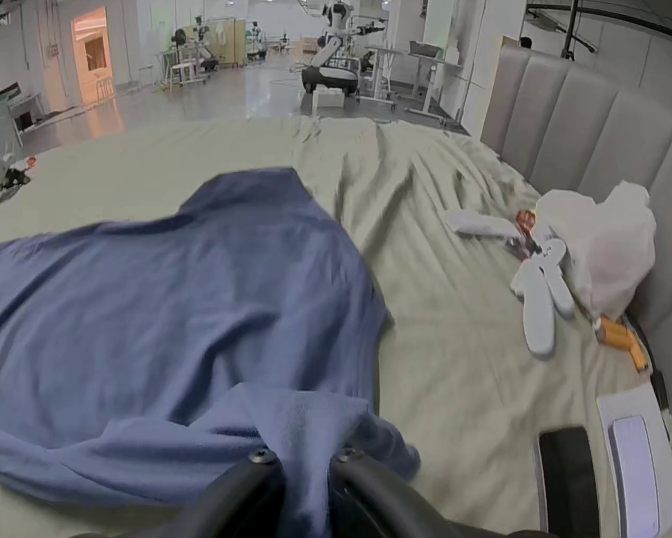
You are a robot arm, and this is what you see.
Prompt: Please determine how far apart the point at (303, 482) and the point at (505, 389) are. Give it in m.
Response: 0.265 metres

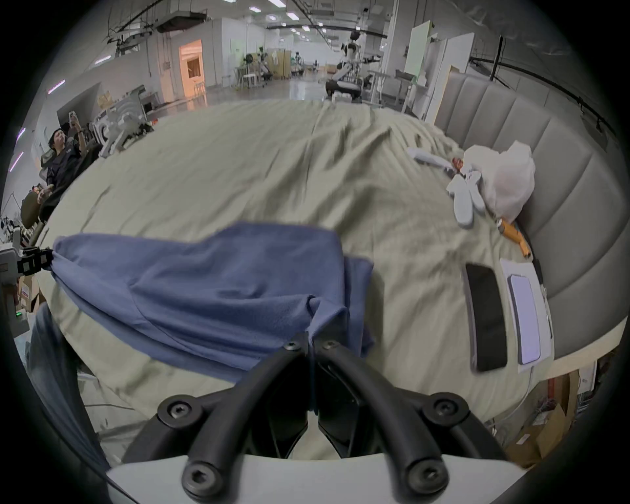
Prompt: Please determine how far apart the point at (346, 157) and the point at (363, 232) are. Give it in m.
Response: 0.200 metres

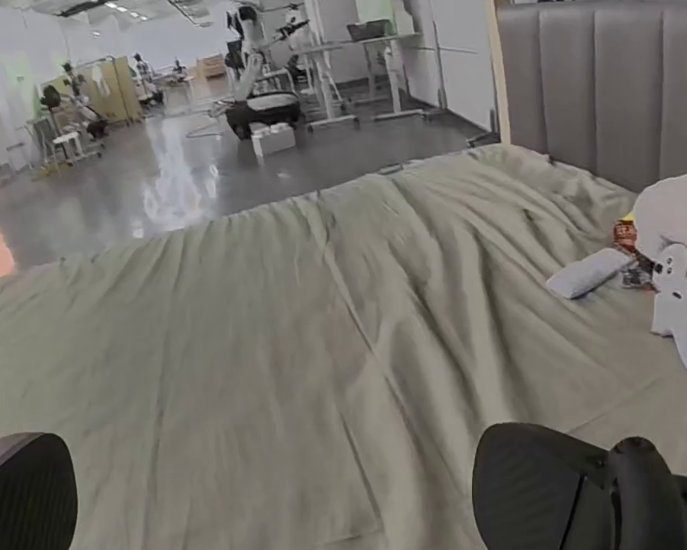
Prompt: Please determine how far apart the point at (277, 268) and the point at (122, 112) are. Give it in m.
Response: 6.438 metres

